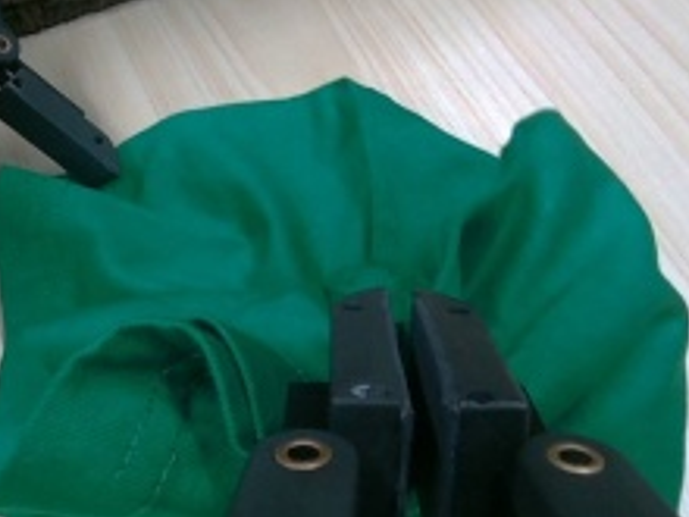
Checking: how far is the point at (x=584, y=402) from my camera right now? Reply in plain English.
The range from the camera to the point at (x=584, y=402) is 178 millimeters.
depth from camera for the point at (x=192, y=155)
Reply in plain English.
The range from the camera to the point at (x=192, y=155) is 223 millimeters.
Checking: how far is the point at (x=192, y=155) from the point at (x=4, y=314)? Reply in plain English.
As the crow flies, the point at (x=192, y=155) to the point at (x=4, y=314) is 76 millimeters.
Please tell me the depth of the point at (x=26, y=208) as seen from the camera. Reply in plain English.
The point at (x=26, y=208) is at a depth of 205 millimeters.
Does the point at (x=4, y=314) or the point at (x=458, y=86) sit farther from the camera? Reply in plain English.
Between the point at (x=4, y=314) and the point at (x=458, y=86), the more distant from the lens is the point at (x=458, y=86).
